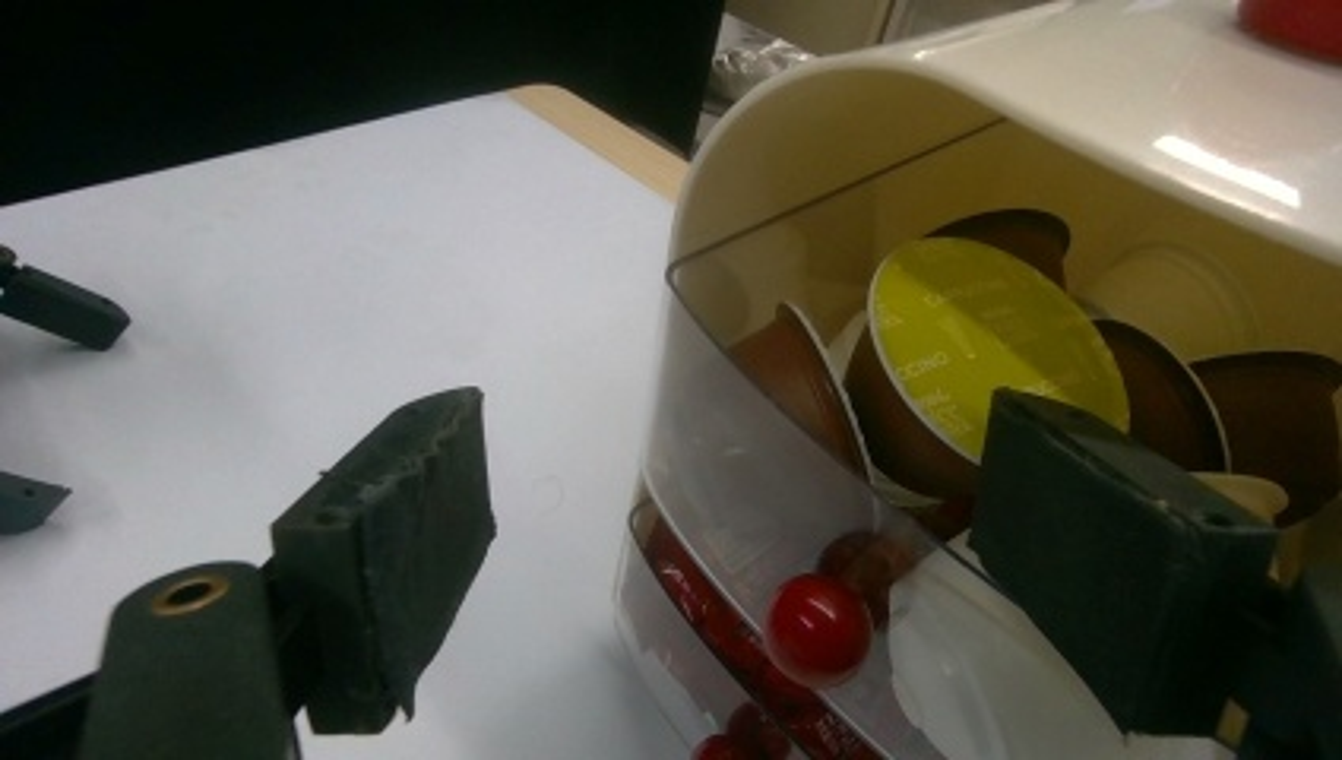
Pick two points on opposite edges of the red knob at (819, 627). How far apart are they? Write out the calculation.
Physical size ≈ 2.0 cm
Endpoints: (819, 574), (819, 688)
Size in pixels = 688 - 574 = 114 px
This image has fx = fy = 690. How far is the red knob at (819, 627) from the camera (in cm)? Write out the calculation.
Distance = focal length · physical size / size in pixels = 690 · 2.0 / 114 = 12.1 cm
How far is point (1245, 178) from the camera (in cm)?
6.9
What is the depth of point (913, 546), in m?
0.113
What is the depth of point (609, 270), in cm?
38.9
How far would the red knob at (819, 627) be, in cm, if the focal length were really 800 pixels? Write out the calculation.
Distance = focal length · physical size / size in pixels = 800 · 2.0 / 114 = 14.0 cm
